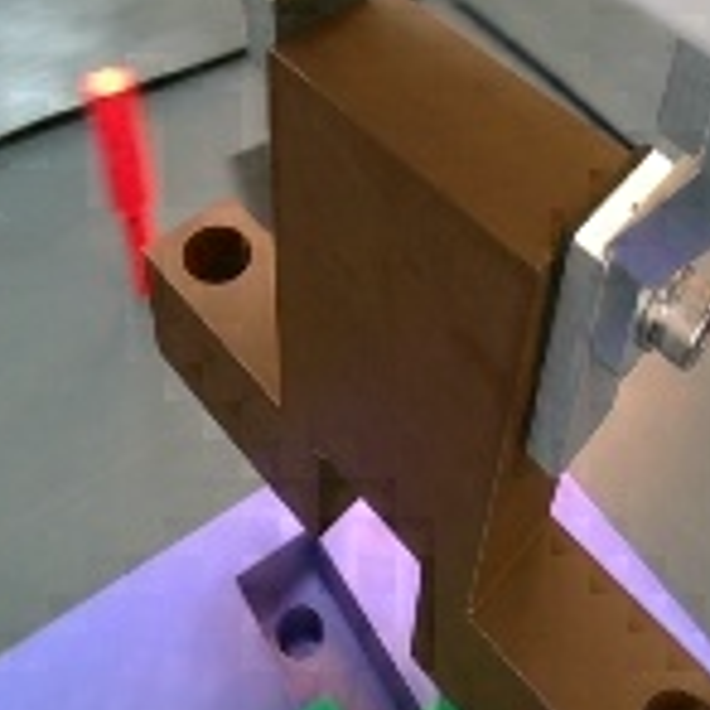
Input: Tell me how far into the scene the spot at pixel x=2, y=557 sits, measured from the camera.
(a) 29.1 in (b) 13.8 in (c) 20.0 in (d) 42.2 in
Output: b
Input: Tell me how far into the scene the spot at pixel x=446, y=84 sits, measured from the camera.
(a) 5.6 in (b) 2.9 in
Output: a
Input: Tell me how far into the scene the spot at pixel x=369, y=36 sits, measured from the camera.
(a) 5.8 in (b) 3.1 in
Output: a
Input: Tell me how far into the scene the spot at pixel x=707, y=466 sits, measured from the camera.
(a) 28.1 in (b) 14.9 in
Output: b
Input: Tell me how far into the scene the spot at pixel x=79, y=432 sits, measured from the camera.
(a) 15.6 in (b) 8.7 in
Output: a
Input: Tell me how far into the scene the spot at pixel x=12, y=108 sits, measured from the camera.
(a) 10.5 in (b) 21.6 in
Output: b
